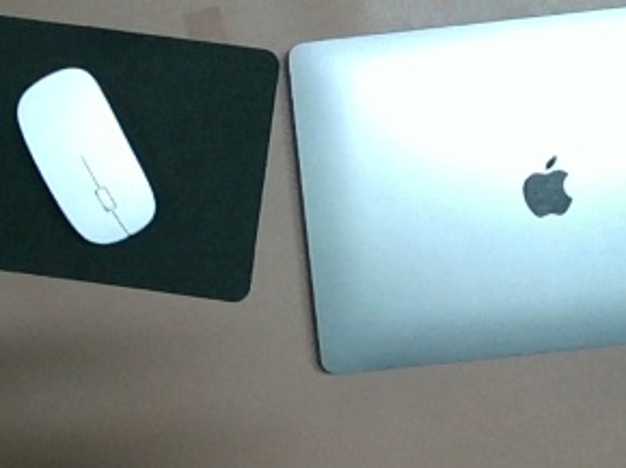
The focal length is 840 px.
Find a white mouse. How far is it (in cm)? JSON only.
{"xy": [85, 160], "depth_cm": 51.3}
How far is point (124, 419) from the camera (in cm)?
55.2
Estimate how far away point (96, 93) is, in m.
0.515
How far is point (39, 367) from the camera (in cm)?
55.0
